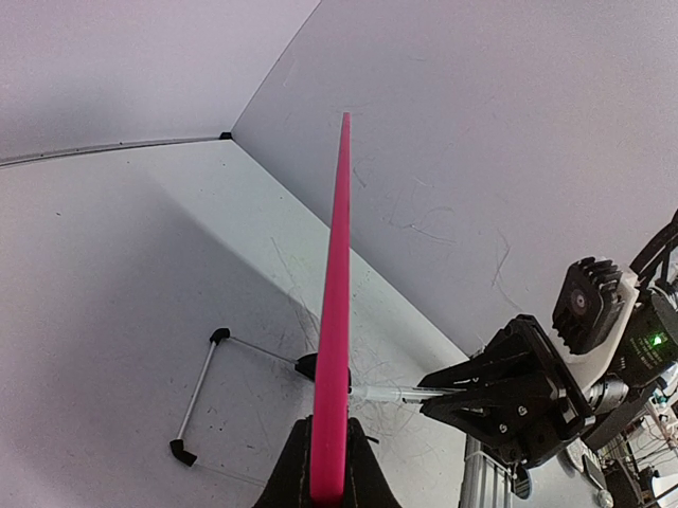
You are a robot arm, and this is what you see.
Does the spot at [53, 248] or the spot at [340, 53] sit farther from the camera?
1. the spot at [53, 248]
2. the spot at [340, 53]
2.

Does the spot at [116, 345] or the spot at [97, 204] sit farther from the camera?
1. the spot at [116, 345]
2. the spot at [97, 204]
2.

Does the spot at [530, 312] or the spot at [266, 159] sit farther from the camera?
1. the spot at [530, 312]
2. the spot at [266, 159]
2.

